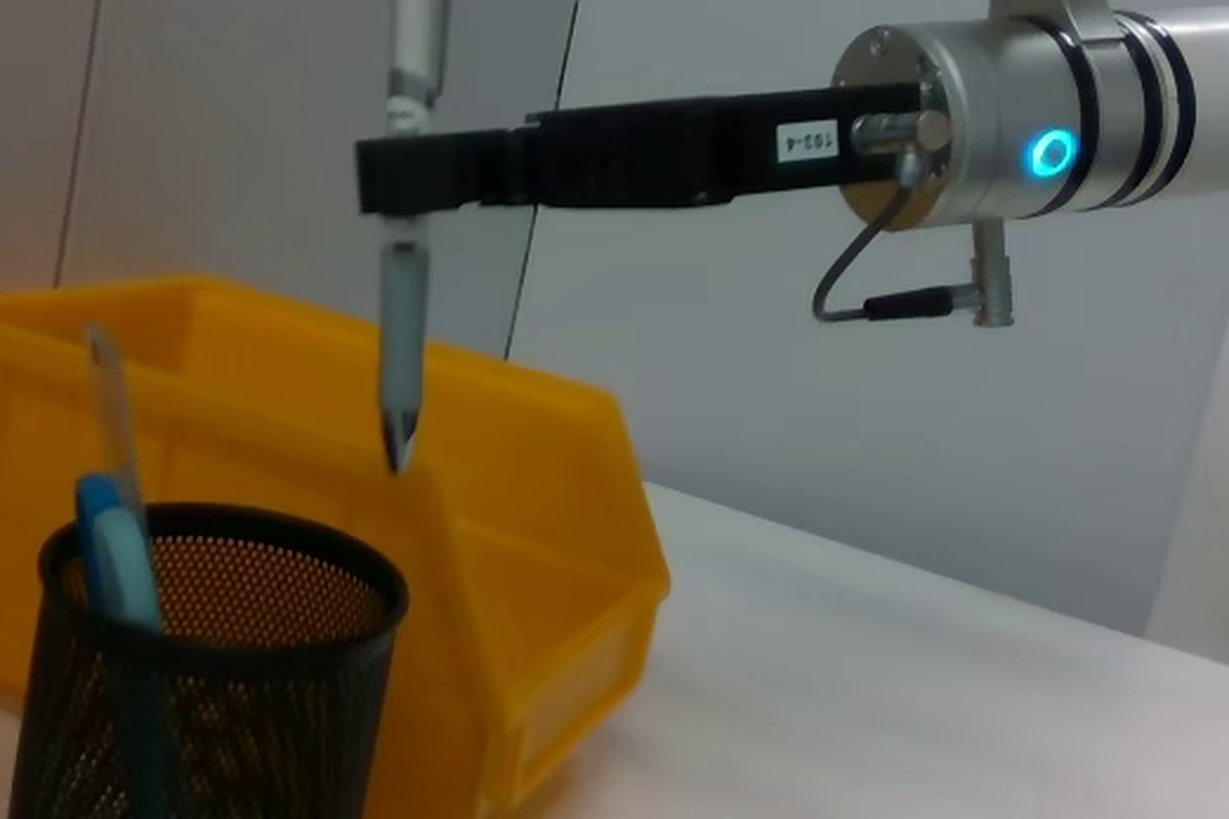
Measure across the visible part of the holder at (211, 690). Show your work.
Physical size: about 7.7 cm
Edges: (32, 651), (386, 694)
Apparent size = sqrt((386 - 32)^2 + (694 - 651)^2) = 357 px
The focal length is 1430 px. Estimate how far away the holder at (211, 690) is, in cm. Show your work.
Distance from the camera = focal length * physical size / apparent size = 1430 * 7.7 / 357 = 30.8 cm
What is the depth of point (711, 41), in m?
0.847
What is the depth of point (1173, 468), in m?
0.819
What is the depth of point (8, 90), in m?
0.462
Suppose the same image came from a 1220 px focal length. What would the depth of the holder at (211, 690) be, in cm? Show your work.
Distance from the camera = focal length * physical size / apparent size = 1220 * 7.7 / 357 = 26.3 cm
